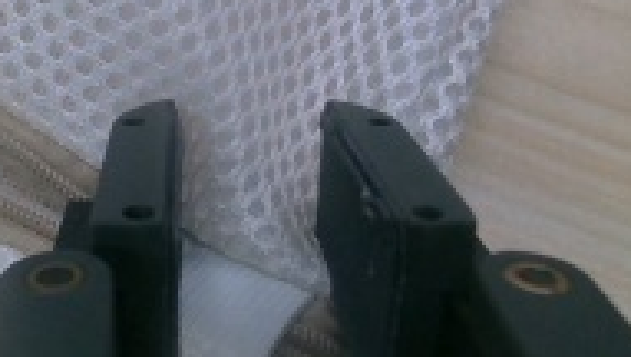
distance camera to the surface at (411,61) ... 11.2 centimeters
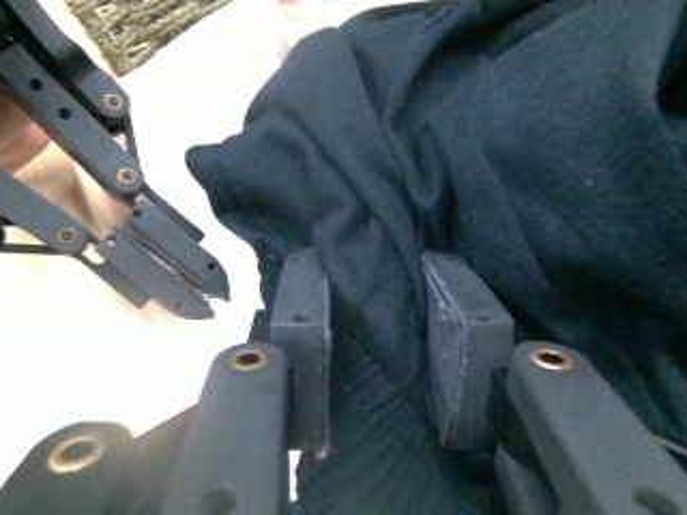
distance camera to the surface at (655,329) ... 8.1 centimeters
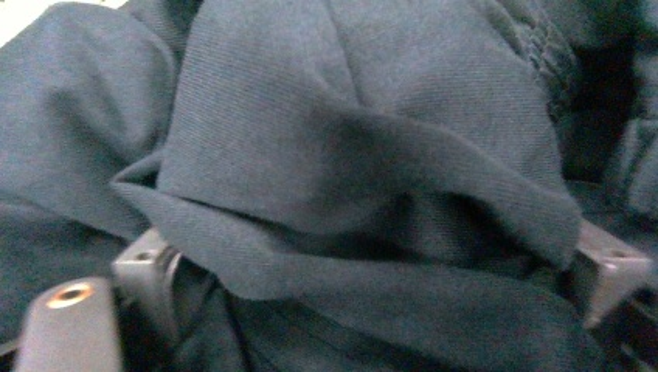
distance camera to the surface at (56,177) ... 8.0 centimeters
